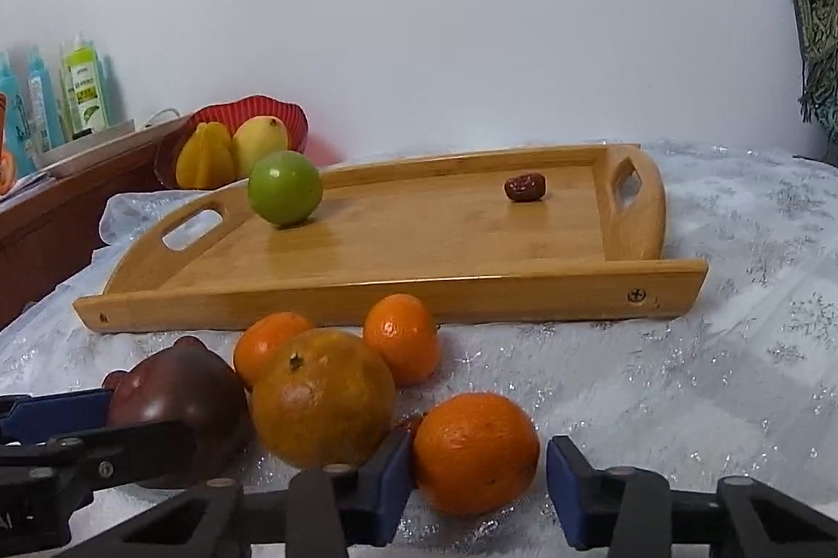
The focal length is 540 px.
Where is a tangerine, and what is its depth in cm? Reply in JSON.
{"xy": [476, 450], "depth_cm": 12.5}
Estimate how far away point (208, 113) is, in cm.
69.2
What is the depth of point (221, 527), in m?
0.07
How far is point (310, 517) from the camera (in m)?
0.08
